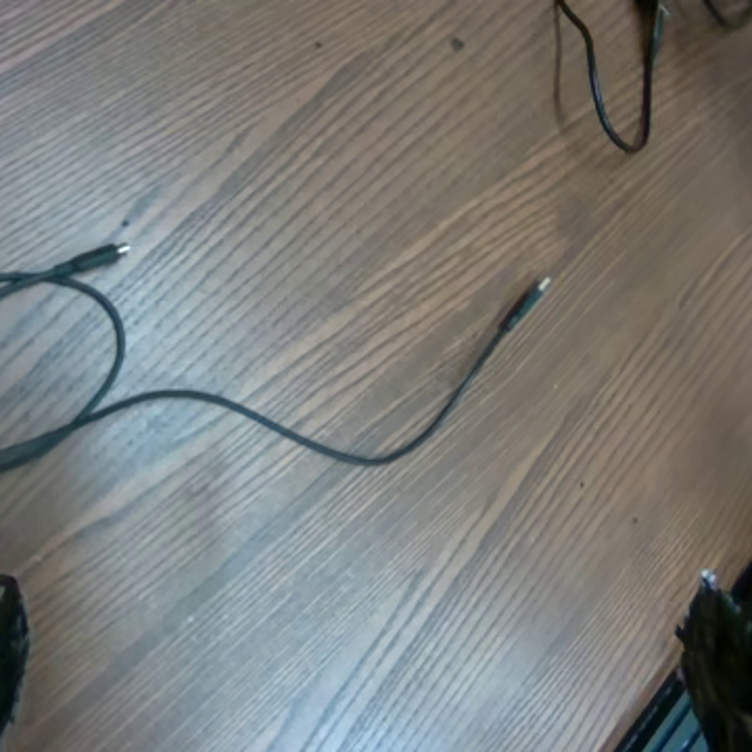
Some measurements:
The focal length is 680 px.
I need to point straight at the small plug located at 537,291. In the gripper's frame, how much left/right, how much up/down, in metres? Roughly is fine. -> 0.12 metres to the right, 0.08 metres down
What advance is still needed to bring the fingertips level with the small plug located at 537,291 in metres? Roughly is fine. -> 0.39 metres
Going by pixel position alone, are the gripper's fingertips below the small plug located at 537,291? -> yes
